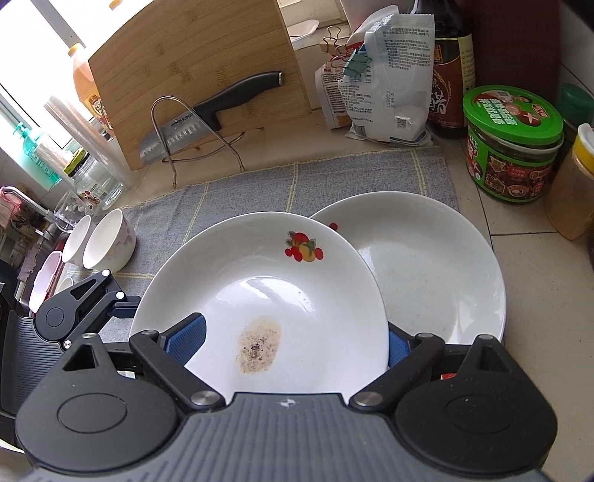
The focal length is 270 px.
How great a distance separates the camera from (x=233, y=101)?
0.291m

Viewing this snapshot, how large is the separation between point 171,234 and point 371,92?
12.46 inches

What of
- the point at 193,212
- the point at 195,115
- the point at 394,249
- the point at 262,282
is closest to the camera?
the point at 262,282

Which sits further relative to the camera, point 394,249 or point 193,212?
point 193,212

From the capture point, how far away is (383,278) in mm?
217

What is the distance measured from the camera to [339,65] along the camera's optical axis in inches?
10.99

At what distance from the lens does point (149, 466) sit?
0.033m

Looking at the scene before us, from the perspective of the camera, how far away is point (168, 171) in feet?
1.602

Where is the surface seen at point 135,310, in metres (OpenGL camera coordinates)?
(-0.110, -0.040, -0.176)

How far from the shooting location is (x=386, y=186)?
0.261 metres

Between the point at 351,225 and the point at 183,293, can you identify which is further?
the point at 351,225

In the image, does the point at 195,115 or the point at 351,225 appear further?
the point at 195,115

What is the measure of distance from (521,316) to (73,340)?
1.111 ft

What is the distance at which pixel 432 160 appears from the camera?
25.3 centimetres

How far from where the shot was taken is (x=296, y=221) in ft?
0.515

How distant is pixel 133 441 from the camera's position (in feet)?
0.126

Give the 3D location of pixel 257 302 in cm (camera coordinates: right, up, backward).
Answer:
(-1.8, -2.9, -16.9)

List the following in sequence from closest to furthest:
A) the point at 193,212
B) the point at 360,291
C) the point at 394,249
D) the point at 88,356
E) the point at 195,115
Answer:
1. the point at 88,356
2. the point at 360,291
3. the point at 394,249
4. the point at 195,115
5. the point at 193,212

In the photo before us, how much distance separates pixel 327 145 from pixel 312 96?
8.4 cm

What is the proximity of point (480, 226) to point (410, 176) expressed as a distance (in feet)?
0.297

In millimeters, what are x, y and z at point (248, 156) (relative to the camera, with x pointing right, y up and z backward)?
(-58, 147, -389)

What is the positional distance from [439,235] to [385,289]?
0.062 meters

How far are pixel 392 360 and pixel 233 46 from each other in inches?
13.84
